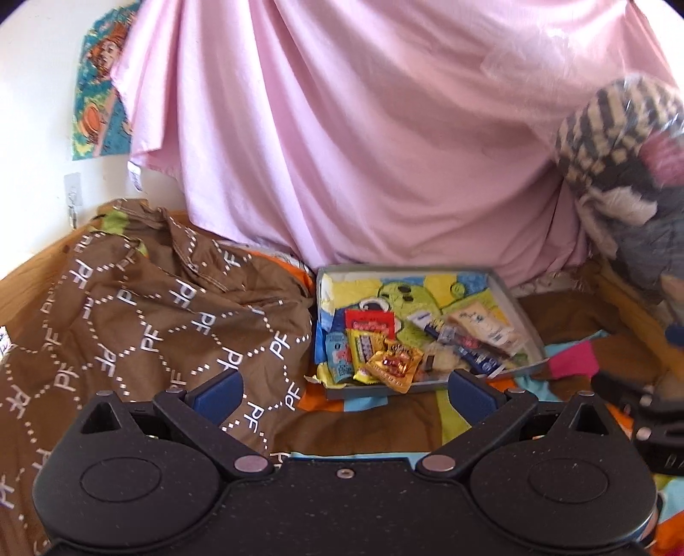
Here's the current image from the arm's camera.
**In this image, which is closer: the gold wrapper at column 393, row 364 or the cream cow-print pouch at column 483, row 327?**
The gold wrapper is in front.

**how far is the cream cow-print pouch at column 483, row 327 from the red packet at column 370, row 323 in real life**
approx 0.185 m

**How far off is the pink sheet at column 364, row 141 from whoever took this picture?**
Somewhere near 0.502 m.

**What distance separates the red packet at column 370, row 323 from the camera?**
It's 0.504 m away.

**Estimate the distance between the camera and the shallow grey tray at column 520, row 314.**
It's 0.506 m away.

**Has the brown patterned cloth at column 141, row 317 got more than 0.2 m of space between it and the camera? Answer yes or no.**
yes

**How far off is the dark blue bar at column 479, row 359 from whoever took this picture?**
Estimated at 0.418 m.

